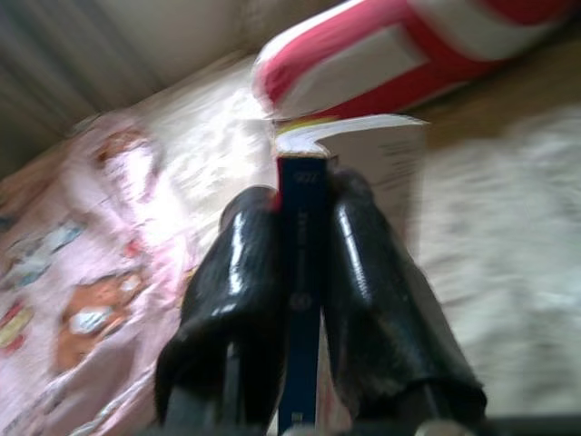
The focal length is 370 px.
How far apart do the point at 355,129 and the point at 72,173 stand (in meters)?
1.081

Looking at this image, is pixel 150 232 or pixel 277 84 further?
pixel 150 232

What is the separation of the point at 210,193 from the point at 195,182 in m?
0.070

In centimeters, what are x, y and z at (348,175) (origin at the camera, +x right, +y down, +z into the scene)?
(1.4, -1.0, 8.4)

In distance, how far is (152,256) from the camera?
2.122 ft

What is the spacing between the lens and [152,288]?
1.960 feet

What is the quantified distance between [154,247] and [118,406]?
0.852ft

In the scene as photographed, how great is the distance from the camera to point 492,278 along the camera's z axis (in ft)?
1.460

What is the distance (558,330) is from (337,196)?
431 millimetres

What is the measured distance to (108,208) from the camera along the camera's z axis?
32.75 inches

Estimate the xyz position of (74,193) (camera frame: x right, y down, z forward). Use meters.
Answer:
(-0.549, -0.060, 0.933)

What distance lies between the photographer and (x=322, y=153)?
75mm

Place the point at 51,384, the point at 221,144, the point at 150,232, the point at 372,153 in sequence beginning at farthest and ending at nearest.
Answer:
1. the point at 221,144
2. the point at 150,232
3. the point at 51,384
4. the point at 372,153

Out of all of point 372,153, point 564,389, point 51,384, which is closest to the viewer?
point 372,153

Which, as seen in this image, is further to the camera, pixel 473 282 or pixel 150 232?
pixel 150 232

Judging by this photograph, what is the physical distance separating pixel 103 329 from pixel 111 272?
13.7cm

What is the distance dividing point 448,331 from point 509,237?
469 millimetres

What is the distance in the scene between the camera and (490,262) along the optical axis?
0.457 m

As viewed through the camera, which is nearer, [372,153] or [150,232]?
[372,153]

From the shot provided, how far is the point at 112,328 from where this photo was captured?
58.4 cm

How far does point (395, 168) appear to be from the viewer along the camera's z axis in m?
0.133

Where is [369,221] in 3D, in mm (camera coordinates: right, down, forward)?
(16, 1, 69)

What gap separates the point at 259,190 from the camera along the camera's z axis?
0.268 feet
